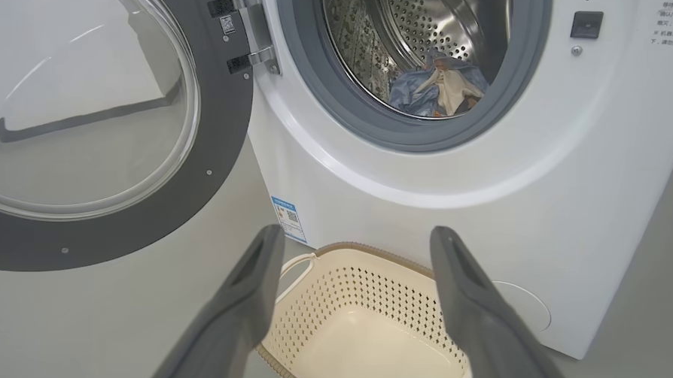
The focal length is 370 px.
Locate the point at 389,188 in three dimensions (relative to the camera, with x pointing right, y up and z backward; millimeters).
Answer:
(79, 1, -566)

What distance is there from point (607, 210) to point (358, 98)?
36.2 cm

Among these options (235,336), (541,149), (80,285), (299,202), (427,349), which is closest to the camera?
(235,336)

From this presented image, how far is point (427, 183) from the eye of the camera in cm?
51.8

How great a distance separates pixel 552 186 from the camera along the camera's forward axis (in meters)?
0.393

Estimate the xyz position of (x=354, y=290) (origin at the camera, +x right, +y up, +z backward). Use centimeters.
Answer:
(2.9, -18.2, -65.3)

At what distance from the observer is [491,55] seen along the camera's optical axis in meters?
0.708

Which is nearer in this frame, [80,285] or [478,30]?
[478,30]

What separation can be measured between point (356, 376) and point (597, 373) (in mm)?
354

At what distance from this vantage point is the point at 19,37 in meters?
0.377

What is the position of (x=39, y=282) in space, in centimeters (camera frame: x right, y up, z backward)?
(-70.5, -22.1, -86.4)

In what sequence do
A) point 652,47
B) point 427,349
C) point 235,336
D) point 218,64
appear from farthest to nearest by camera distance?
point 427,349 → point 218,64 → point 652,47 → point 235,336

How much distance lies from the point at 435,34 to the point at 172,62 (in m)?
0.521

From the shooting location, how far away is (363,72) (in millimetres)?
652

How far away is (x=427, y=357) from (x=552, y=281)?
0.767 ft

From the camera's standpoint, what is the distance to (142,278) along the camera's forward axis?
82.5cm

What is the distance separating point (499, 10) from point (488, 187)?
1.296 ft

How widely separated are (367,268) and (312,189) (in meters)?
0.170

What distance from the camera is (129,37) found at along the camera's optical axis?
436mm

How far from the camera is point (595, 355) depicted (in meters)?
0.526

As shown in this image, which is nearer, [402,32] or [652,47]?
[652,47]

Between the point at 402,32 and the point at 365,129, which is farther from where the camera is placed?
the point at 402,32

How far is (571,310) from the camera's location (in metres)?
0.464
